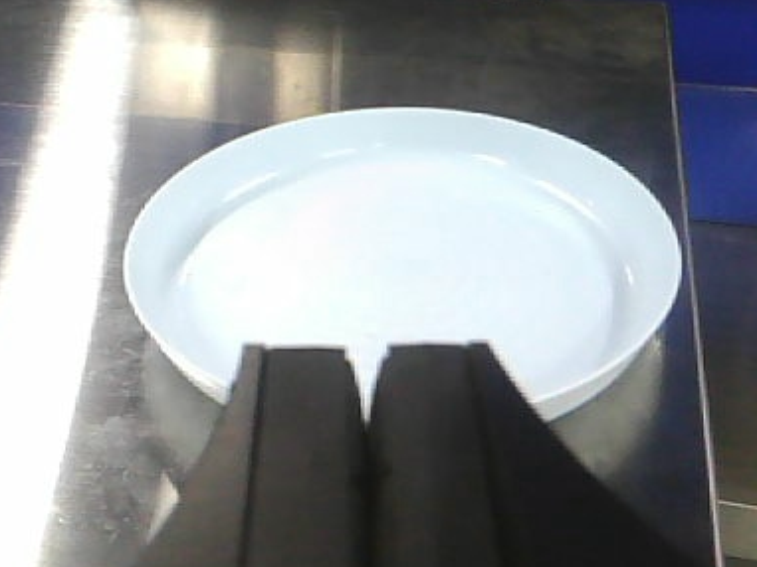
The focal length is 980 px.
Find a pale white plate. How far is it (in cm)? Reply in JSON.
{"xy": [363, 230], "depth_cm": 36.8}
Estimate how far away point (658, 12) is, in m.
0.56
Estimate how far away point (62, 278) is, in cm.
35.2
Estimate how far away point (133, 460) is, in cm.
27.5
